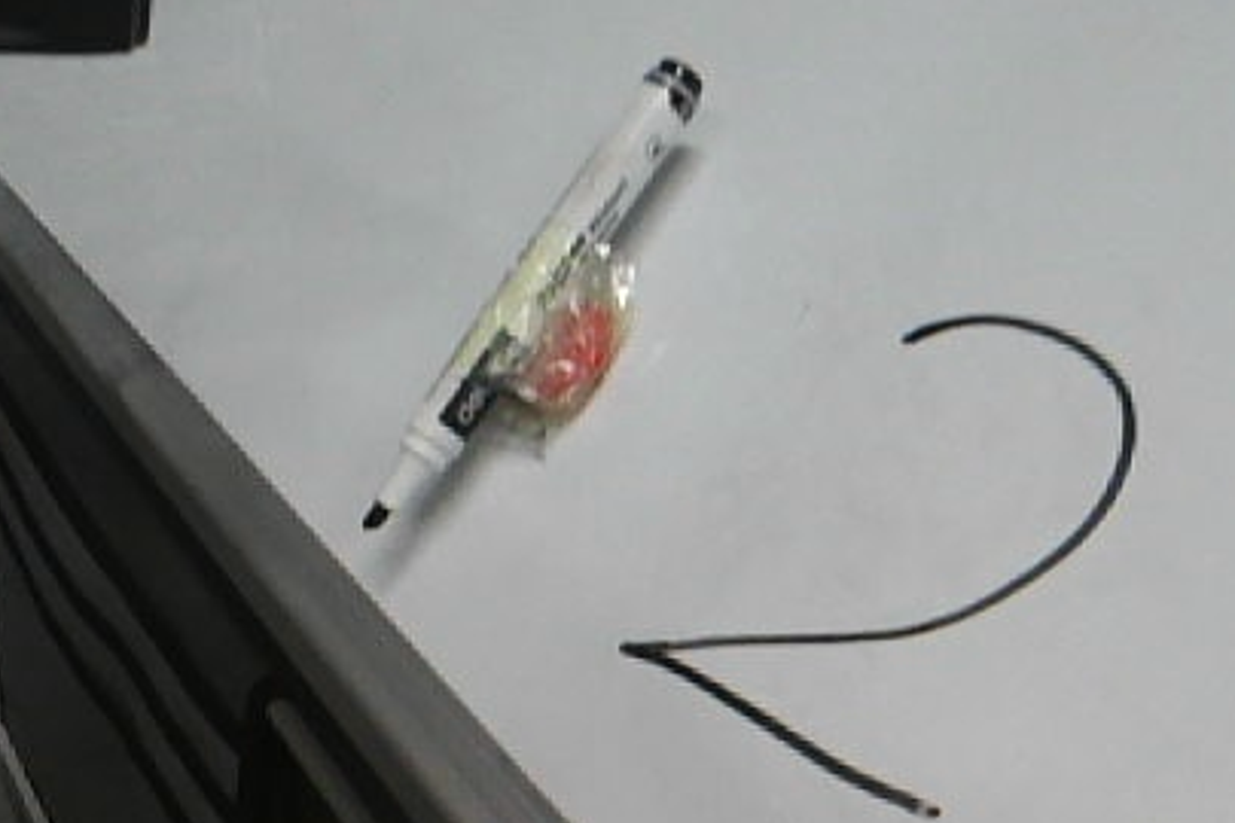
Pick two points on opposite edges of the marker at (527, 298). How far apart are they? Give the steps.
True size ≈ 13.6 cm
Opposite edges: (368, 529), (687, 68)
Size in pixels = √((687 - 368)² + (529 - 68)²) = 561 px
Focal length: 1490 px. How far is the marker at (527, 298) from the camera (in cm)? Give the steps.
Distance from the camera = focal length · true size / size in pixels = 1490 · 13.6 / 561 = 36.1 cm
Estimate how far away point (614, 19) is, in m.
0.43
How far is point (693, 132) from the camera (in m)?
0.39
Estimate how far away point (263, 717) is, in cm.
50.8
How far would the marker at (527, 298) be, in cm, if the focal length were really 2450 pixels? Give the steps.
Distance from the camera = focal length · true size / size in pixels = 2450 · 13.6 / 561 = 59.4 cm
